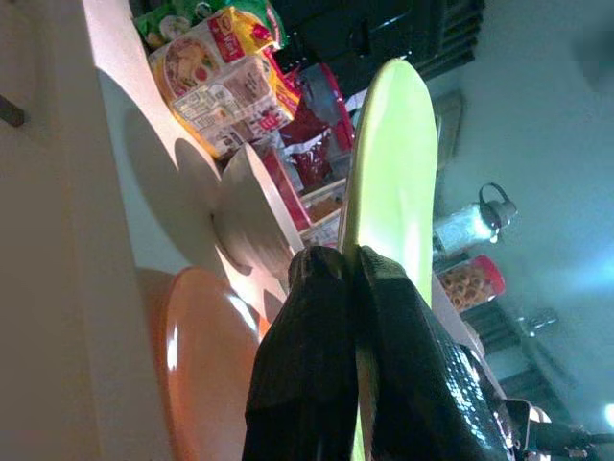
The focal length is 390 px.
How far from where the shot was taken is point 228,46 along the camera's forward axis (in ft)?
1.319

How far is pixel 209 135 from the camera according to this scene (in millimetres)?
473

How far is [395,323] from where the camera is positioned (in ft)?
0.214

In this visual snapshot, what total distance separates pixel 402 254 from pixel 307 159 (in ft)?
1.409

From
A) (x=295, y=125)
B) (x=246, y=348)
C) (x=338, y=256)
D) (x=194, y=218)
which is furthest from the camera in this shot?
(x=295, y=125)

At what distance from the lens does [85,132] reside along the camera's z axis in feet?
0.842

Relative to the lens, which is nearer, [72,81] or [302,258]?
[302,258]

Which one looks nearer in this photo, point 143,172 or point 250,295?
point 143,172

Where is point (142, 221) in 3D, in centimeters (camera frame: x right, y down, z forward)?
(-10.6, -0.8, 24.1)

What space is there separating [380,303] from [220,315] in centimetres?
19.0

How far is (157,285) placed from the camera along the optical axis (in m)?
0.226

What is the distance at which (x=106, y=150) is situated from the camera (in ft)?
0.808

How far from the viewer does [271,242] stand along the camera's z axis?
333 mm

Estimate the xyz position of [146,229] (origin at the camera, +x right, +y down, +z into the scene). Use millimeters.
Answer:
(-103, -3, 241)

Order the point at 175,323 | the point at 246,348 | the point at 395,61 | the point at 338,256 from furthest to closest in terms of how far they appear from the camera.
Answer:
the point at 246,348
the point at 175,323
the point at 395,61
the point at 338,256

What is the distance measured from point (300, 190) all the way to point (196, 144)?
0.219m

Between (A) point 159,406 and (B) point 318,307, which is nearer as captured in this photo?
(B) point 318,307

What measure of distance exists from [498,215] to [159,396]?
81.9cm

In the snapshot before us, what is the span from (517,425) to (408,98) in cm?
25.3

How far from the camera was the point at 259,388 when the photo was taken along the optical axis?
6.4 cm

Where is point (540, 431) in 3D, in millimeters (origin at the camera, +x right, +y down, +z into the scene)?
(169, 144, 276)

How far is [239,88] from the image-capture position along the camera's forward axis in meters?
0.424

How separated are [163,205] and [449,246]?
69.9 cm
